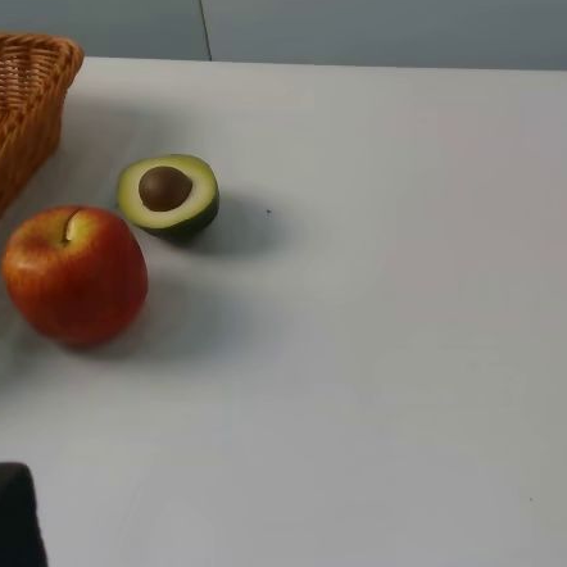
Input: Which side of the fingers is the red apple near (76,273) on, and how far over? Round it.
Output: It's 13 centimeters to the left.
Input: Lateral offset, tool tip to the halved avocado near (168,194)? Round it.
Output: 10 centimeters to the left.
